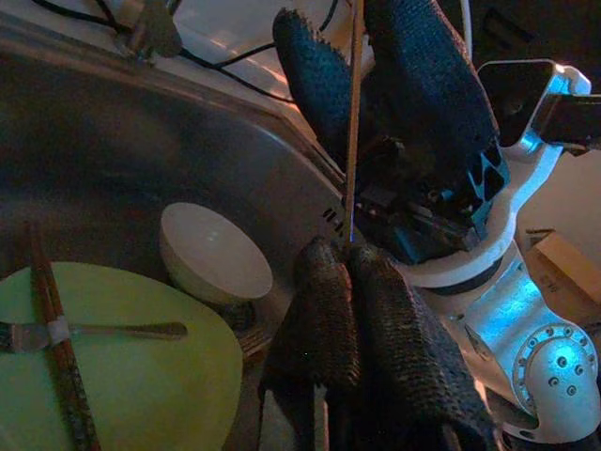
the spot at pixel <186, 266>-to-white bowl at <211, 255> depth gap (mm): 80
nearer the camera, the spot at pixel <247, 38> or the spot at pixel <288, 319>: spot at pixel <288, 319>
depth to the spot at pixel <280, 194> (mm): 547
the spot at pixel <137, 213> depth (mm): 432
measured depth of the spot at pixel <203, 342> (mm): 364
